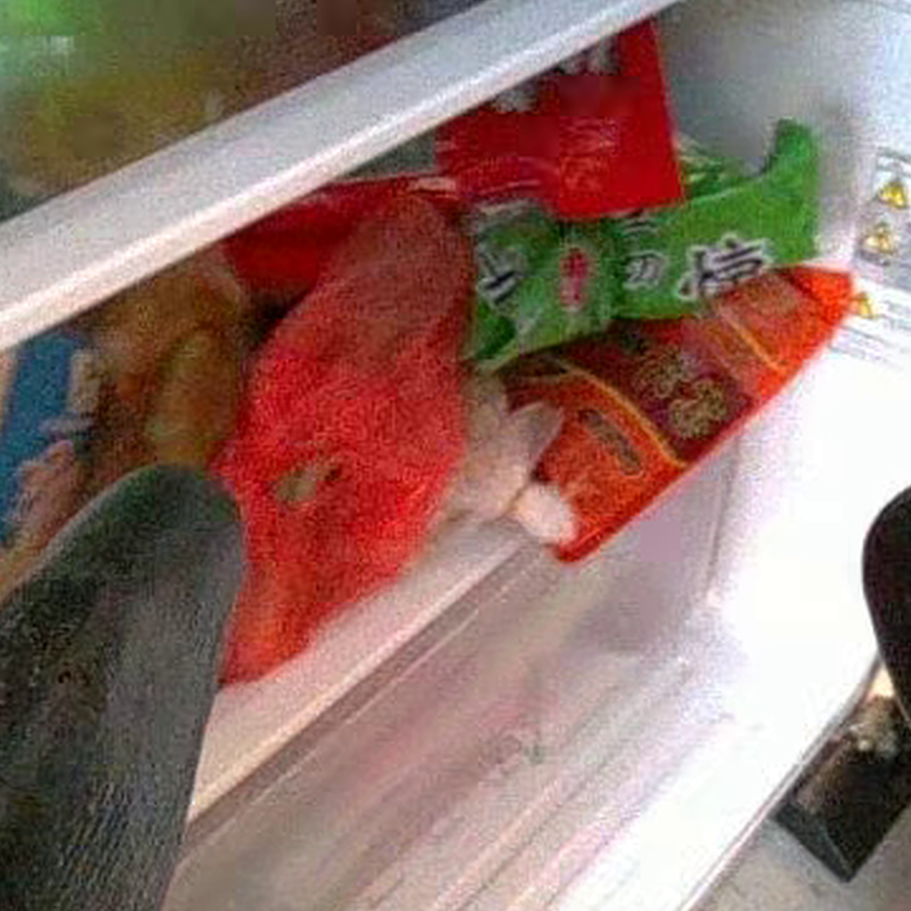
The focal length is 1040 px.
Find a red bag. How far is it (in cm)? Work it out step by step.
Position in the image: (340, 456)
Opposite edges: (255, 676), (435, 208)
Apparent size = sqrt((435 - 255)**2 + (676 - 208)**2) = 501 px
Actual size ~ 19.4 cm
Depth = focal length * actual size / apparent size = 1040 * 19.4 / 501 = 40.3 cm
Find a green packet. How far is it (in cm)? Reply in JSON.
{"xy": [555, 279], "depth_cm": 44.1}
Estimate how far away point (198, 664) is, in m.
0.090
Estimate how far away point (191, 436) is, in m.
0.364
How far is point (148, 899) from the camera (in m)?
0.078
